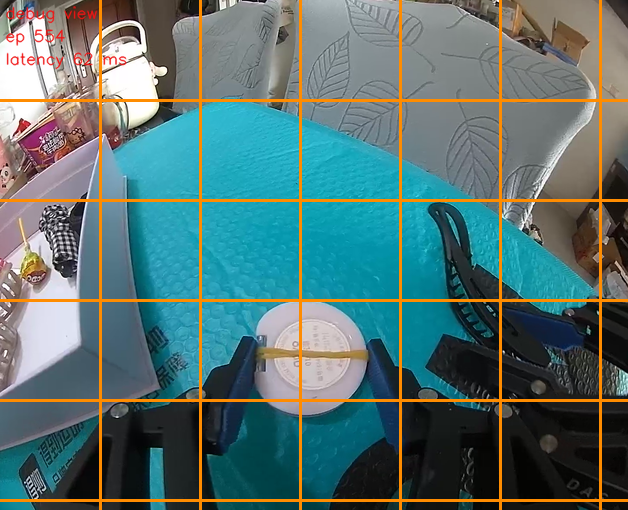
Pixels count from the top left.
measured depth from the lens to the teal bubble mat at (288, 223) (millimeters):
176
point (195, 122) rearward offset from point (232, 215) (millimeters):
91
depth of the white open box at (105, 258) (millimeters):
113
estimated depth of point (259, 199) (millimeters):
191
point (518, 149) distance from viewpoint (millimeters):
241
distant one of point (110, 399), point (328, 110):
point (328, 110)
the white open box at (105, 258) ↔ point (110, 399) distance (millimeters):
74
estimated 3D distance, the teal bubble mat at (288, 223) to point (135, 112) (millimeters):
358
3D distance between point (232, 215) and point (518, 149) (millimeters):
335
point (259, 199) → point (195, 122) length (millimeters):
176
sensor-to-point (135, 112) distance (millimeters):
308
